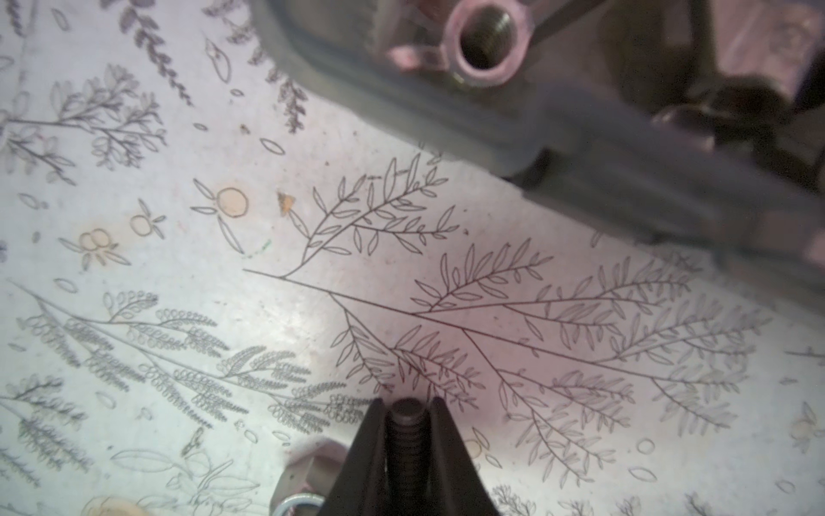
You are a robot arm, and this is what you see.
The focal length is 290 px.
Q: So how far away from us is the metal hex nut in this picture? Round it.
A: ~4 inches
